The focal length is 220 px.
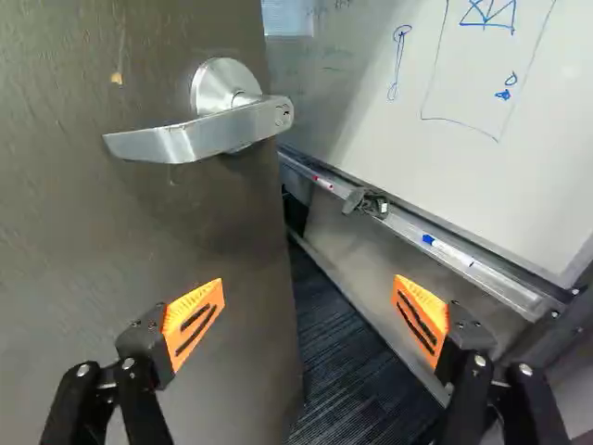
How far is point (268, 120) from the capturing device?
19.0 centimetres

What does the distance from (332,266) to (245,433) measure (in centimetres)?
96.4

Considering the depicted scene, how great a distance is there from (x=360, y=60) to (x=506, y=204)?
0.514 meters

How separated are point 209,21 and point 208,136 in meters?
0.126

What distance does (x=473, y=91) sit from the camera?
40.4 centimetres

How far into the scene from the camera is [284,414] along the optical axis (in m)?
0.673

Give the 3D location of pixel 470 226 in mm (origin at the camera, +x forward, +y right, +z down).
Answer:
(490, 371, -10)

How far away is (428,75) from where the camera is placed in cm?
46.2

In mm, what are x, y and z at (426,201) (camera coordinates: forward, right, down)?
(565, 315, -76)

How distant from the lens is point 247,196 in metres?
0.292

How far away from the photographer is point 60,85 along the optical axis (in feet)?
0.417

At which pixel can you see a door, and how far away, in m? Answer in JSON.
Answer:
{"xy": [82, 233], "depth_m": 0.158}

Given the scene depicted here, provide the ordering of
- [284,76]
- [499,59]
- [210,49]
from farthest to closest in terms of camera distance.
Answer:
[284,76], [499,59], [210,49]

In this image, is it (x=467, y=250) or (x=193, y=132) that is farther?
(x=467, y=250)

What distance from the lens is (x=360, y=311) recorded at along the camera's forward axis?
1125mm

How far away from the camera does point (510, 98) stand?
362 millimetres

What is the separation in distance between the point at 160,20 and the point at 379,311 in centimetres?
115.8

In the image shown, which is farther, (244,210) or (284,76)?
(284,76)
